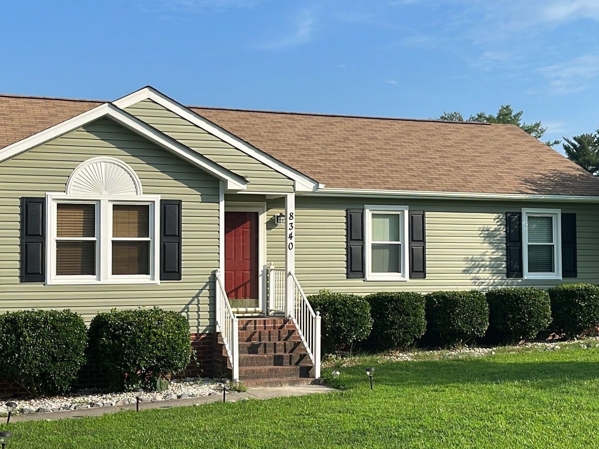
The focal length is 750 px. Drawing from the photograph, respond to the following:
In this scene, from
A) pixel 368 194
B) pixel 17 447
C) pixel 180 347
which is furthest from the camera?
pixel 368 194

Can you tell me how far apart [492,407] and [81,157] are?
711cm

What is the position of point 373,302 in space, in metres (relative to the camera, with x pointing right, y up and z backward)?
(1.44, -1.52, -14.65)

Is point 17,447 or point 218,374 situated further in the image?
point 218,374

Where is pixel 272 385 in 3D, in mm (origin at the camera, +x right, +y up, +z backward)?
(-426, -2516, -11721)

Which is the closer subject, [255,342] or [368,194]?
[255,342]

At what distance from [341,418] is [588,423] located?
2.74m

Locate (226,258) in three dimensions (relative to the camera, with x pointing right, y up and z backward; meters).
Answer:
(-1.38, -0.65, -14.13)

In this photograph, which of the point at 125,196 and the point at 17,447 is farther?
the point at 125,196

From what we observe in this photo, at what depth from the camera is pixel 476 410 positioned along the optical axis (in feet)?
29.7

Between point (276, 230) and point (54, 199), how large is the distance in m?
4.55

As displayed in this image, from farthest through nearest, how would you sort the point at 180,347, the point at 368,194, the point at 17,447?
the point at 368,194, the point at 180,347, the point at 17,447

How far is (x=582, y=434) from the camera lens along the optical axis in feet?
26.1

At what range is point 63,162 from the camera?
11.6 metres

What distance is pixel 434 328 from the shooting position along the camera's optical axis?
15.2m

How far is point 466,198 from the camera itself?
16.0 metres

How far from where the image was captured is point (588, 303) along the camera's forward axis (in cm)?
1600

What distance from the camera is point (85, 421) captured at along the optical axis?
9037mm

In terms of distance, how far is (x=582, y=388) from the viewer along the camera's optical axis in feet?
34.0

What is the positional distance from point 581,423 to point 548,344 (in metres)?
7.57

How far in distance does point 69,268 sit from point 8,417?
3.01m

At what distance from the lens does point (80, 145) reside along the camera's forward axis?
11.7 m

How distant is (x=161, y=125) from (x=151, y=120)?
0.19 metres
